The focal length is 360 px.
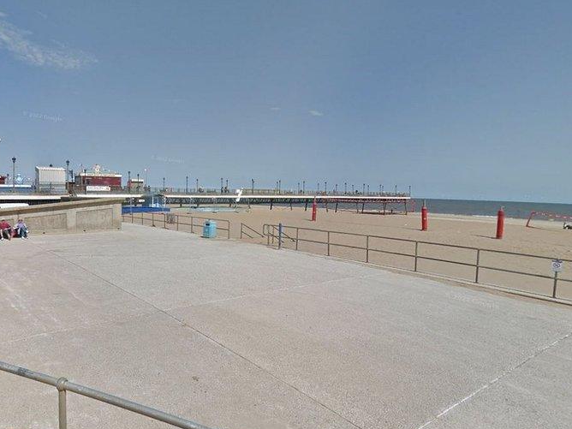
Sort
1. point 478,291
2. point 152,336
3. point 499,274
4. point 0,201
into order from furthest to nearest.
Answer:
point 0,201, point 499,274, point 478,291, point 152,336

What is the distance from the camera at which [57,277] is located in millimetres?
8052

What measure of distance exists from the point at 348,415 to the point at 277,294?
13.7 ft

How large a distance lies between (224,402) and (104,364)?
164 centimetres

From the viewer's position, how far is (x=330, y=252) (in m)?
16.2

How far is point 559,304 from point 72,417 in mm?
8954

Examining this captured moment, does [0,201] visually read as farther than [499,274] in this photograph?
Yes

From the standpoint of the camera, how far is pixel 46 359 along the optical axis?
4115mm

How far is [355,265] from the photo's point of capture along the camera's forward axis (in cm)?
1147

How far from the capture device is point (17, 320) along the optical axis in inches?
210

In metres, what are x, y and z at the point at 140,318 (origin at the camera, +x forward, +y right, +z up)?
(5.69, -2.36, -1.69)

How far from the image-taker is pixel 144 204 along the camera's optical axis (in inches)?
2052

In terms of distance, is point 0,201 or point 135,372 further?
point 0,201

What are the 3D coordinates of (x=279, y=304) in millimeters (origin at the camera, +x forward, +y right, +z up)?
(6856, -139, -1715)

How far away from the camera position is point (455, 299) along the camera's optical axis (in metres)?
7.82

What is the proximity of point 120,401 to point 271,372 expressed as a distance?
253cm

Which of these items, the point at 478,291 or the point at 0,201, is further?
the point at 0,201

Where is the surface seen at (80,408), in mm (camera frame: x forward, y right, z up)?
(3291, -1950, -1831)

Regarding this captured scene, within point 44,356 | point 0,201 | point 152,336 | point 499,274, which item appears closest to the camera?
point 44,356

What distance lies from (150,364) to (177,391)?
75 centimetres

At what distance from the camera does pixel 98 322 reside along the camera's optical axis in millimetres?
5441

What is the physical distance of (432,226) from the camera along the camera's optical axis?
1298 inches

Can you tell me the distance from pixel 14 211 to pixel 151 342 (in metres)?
15.5
